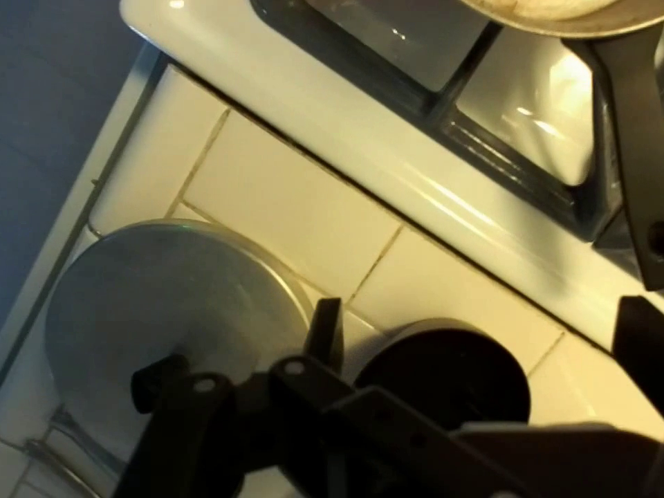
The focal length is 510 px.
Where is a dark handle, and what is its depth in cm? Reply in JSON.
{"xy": [618, 56], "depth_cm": 19.4}
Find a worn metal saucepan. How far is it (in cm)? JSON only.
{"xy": [609, 30], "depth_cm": 18.4}
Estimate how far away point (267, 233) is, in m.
0.284
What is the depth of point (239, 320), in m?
0.270
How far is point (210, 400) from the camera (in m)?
0.101
